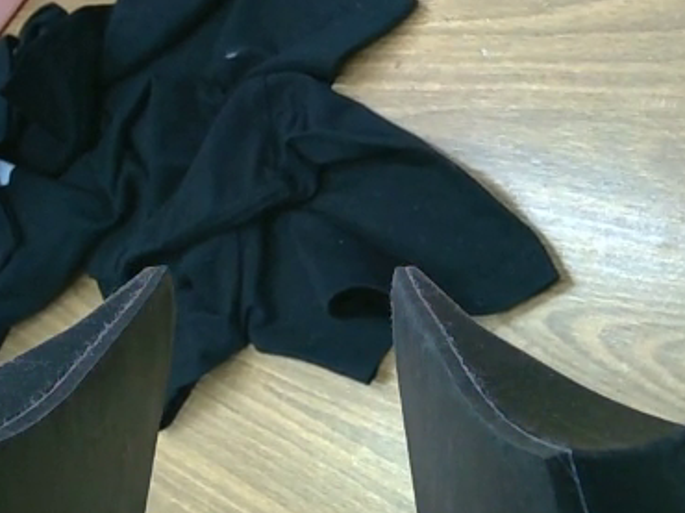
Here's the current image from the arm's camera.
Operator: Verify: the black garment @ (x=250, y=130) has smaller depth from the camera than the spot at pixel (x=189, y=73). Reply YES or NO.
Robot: YES
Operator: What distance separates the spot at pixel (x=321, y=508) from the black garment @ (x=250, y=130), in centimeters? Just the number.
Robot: 18.3
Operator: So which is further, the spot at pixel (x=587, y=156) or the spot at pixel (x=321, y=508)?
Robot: spot at pixel (x=321, y=508)
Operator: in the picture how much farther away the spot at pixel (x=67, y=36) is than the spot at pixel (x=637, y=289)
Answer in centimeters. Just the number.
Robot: 17.8
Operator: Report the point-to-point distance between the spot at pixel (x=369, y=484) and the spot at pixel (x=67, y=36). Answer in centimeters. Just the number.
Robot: 33.0
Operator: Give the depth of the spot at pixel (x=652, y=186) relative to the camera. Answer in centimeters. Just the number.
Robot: 27.4
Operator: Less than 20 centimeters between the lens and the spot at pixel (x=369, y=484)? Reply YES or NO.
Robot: NO
